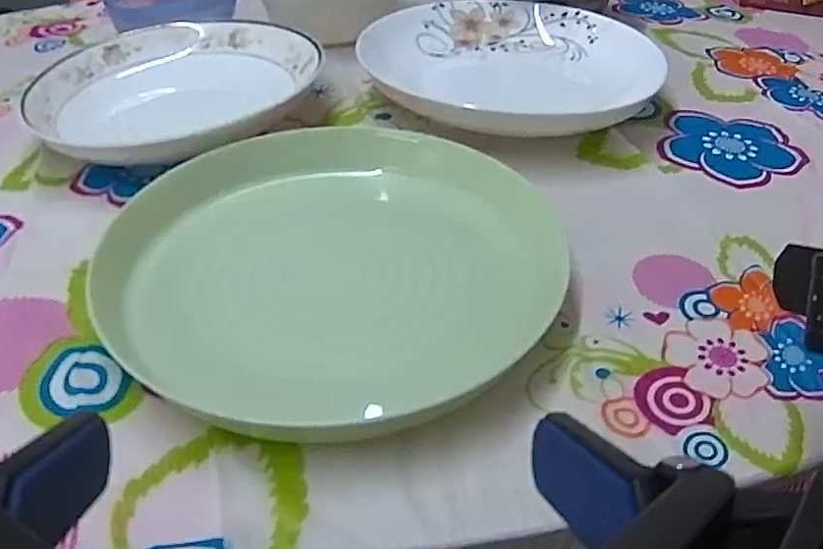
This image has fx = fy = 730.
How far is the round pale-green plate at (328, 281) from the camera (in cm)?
26.7
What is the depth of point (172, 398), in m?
0.214
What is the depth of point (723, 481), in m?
0.087
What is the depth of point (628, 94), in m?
0.383
